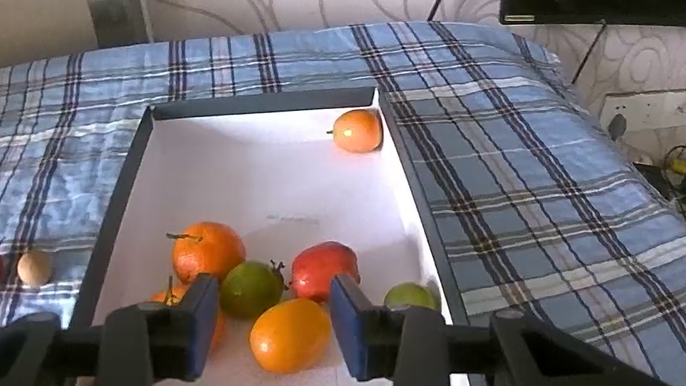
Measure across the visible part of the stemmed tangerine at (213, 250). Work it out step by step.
Actual span ≈ 3.9 cm
Endpoints: (171, 256), (244, 247)
Apparent span = √((244 - 171)² + (256 - 247)²) = 74 px
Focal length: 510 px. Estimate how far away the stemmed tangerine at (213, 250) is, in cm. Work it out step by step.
Depth = focal length · actual span / apparent span = 510 · 3.9 / 74 = 26.9 cm
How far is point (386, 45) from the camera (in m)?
0.484
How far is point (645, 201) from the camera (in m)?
0.288
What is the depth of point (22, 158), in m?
0.398
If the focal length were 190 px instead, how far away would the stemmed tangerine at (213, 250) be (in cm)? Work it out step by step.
Depth = focal length · actual span / apparent span = 190 · 3.9 / 74 = 10.0 cm
